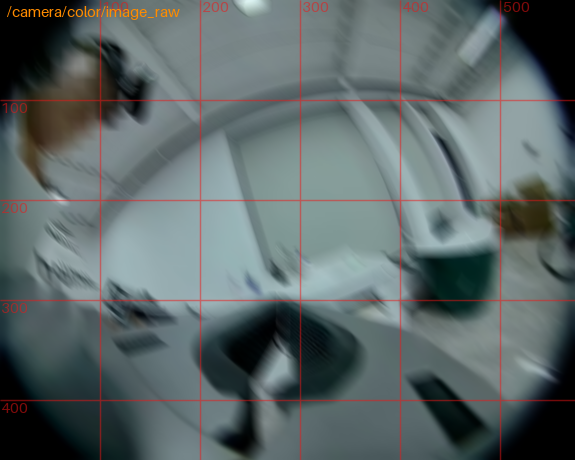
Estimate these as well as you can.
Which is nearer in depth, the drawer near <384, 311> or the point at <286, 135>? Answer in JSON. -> {"result": "drawer near <384, 311>"}
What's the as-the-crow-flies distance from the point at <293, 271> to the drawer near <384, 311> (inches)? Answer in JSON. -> {"result_in": 25.9}
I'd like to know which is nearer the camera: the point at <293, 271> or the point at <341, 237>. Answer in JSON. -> {"result": "point at <293, 271>"}
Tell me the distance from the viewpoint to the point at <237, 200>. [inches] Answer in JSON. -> {"result_in": 46.3}
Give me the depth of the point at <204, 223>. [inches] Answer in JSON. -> {"result_in": 47.0}
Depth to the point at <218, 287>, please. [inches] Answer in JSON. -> {"result_in": 44.7}
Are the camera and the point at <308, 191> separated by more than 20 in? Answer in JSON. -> {"result": true}
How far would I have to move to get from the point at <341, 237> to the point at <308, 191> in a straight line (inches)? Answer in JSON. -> {"result_in": 21.9}
